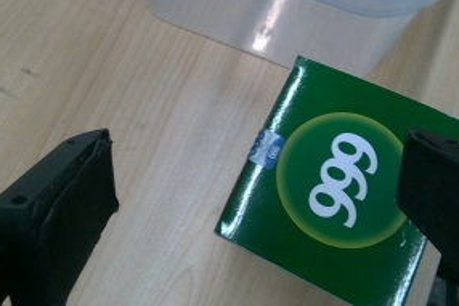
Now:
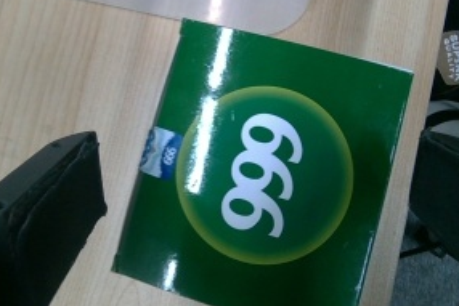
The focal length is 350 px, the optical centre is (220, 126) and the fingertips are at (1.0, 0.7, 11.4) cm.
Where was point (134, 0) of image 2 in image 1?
[232, 37]
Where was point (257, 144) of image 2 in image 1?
[343, 155]
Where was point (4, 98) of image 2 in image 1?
[110, 95]
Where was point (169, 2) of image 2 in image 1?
[261, 43]
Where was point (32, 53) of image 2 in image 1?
[141, 64]
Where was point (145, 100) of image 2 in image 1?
[228, 116]
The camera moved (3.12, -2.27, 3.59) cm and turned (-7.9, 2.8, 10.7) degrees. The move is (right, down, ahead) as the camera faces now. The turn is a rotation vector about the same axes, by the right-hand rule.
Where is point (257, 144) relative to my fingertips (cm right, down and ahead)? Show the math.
Same point in image 1: (343, 155)
Lens distortion: small
Corrected for the turn = (343, 155) rotated by (7.9, -2.8, -10.7) degrees = (323, 85)
Shift in x = 323 − 257 = 66 px
Pixels from centre = 323 − 220 = 103 px
Depth = (focal length × move right − pixels from centre × move ahead) / shift = (350 × 3.12 − 103 × 3.59) / 66 = (1092 − 369.77) / 66 = 722.23 / 66 = 10.9 cm
Right of the camera = (x − centre x) × depth / focal length = (257 − 220) × 10.9 / 350 = 1.2 cm
Down from the camera = (y − centre y) × depth / focal length = (144 − 126) × 10.9 / 350 = 0.6 cm
From the fingertips = (right, down, depth) − fingertips = (1.2, 0.6, 10.9) − (1.0, 0.7, 11.4) = (0.2, -0.1, -0.5) cm
Between the fingers? yes
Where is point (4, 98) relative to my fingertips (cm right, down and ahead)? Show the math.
Same point in image 1: (110, 95)
Lens distortion: small
Corrected for the turn = (110, 95) rotated by (7.9, -2.8, -10.7) degrees = (80, 68)
Shift in x = 80 − 4 = 76 px
Pixels from centre = 80 − 220 = -140 px
Depth = (focal length × move right − pixels from centre × move ahead) / shift = (350 × 3.12 − (-140) × 3.59) / 76 = (1092 − (-502.6)) / 76 = 1594.6 / 76 = 21.0 cm
Right of the camera = (x − centre x) × depth / focal length = (4 − 220) × 21.0 / 350 = -13.0 cm
Down from the camera = (y − centre y) × depth / focal length = (98 − 126) × 21.0 / 350 = -1.7 cm
From the fingertips = (right, down, depth) − fingertips = (-13.0, -1.7, 21.0) − (1.0, 0.7, 11.4) = (-14.0, -2.4, 9.6) cm
Between the fingers? no
